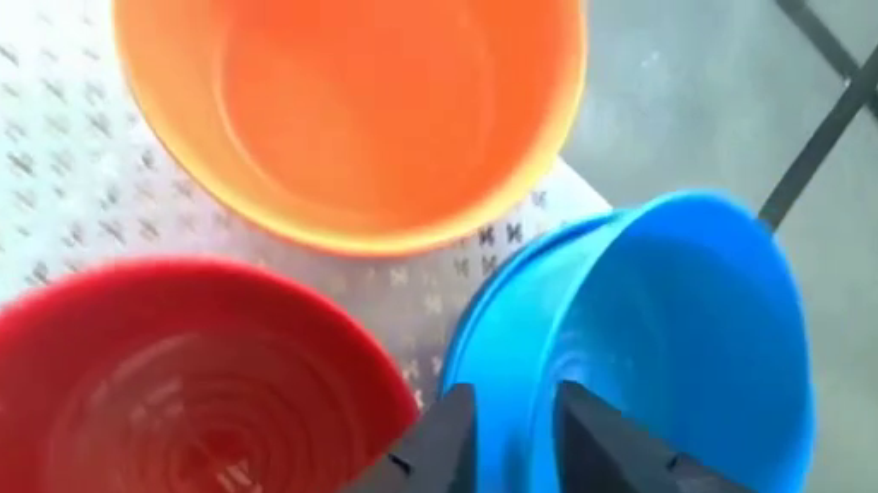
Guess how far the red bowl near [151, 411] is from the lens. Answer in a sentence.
It's about 17.0 centimetres away.
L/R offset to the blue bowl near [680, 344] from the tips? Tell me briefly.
Should be 5.4 centimetres right.
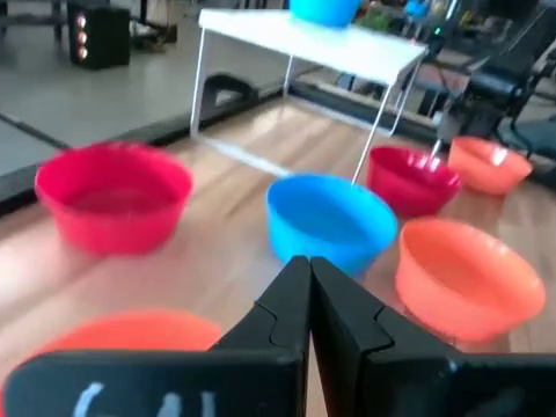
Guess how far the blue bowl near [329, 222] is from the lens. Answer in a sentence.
It's about 38.7 centimetres away.
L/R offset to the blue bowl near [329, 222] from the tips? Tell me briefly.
Should be 4.0 centimetres right.
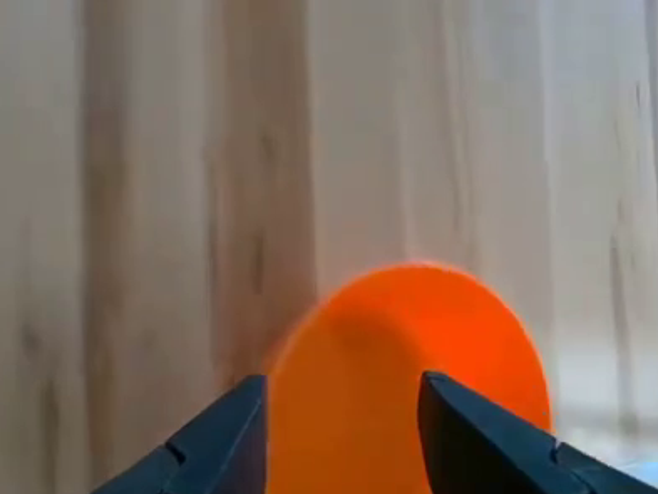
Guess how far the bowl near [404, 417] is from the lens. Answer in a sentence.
It's about 23.4 centimetres away.
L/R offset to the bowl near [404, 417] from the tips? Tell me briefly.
Should be 3.5 centimetres right.
